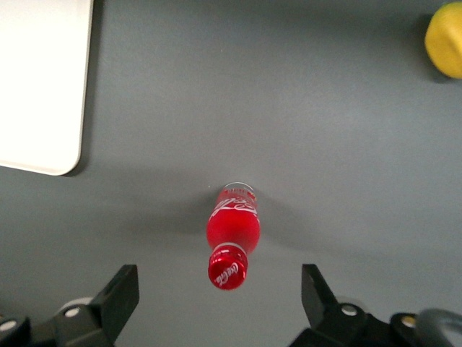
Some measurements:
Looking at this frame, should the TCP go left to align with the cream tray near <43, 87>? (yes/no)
yes
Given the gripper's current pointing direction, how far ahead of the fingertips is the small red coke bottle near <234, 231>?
about 7.4 centimetres
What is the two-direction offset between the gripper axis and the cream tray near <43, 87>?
23.2 centimetres left, then 13.7 centimetres up
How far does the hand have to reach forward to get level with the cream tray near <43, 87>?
about 21.1 centimetres
